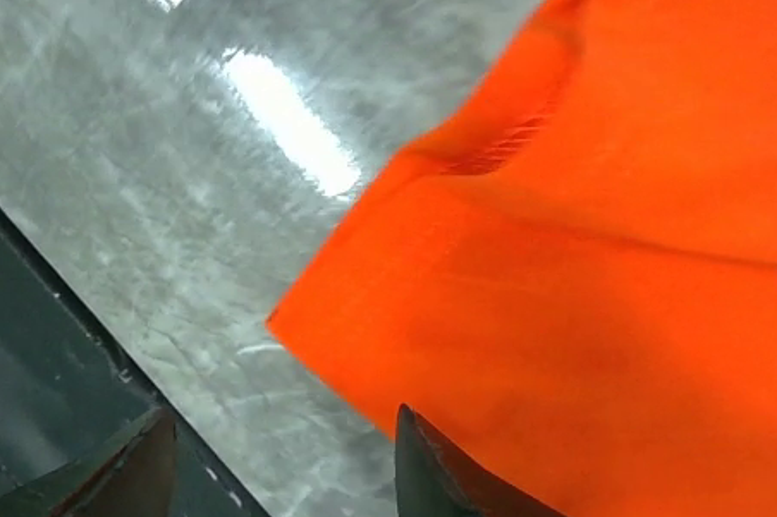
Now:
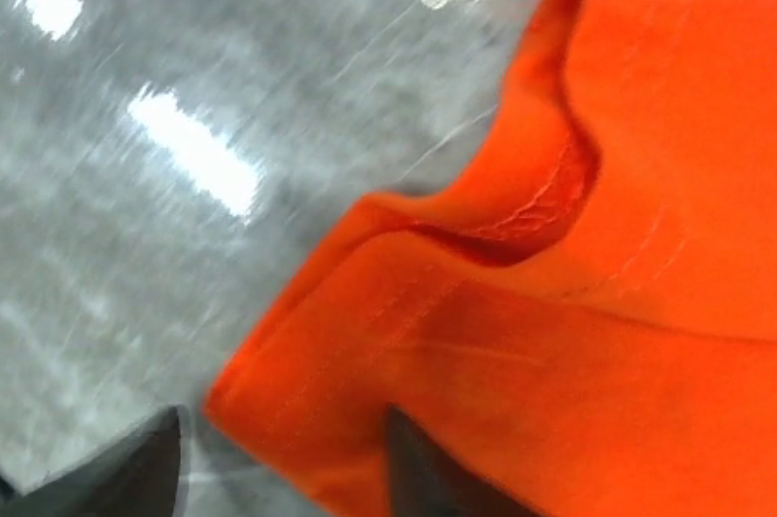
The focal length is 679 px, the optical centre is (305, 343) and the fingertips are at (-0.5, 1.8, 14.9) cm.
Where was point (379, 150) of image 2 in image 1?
[442, 71]
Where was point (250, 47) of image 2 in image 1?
out of view
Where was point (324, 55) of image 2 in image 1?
out of view
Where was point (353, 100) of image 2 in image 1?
[424, 28]
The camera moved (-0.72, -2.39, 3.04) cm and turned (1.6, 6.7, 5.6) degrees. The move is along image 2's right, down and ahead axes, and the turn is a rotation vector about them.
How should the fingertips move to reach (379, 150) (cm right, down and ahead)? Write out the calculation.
In image 1: (442, 71)
Lens distortion: small
Corrected for the turn = (442, 71) rotated by (-1.6, -6.7, -5.6) degrees = (335, 89)
Shift in y = 89 - 150 = -61 px
Pixels from centre = 89 - 343 = -254 px
Depth = (focal length * move down - pixels from centre * move ahead) / shift = (679 * (-2.39) - (-254) * 3.04) / (-61) = (-1622.81 - (-772.16)) / (-61) = -850.65 / (-61) = 13.9 cm
Right of the camera = (x - centre x) * depth / focal length = (379 - 305) * 13.9 / 679 = 1.5 cm
Down from the camera = (y - centre y) * depth / focal length = (150 - 343) * 13.9 / 679 = -4.0 cm
Offset = (right, down, depth) - fingertips = (1.5, -4.0, 13.9) - (-0.5, 1.8, 14.9) = (2.0, -5.8, -1.0) cm
If I closed now, would that point be between the fingertips? no
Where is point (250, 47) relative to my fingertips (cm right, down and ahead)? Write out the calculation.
In image 1: out of view, so can't triangulate
Depth by eye ~ 13.1 cm
Right of the camera = (x - centre x) * depth / focal length = (250 - 305) * 13.1 / 679 = -1.1 cm
Down from the camera = (y - centre y) * depth / focal length = (47 - 343) * 13.1 / 679 = -5.7 cm
Offset = (right, down, depth) - fingertips = (-1.1, -5.7, 13.1) - (-0.5, 1.8, 14.9) = (-0.6, -7.5, -1.8) cm
If I closed now, would that point be between the fingertips? no
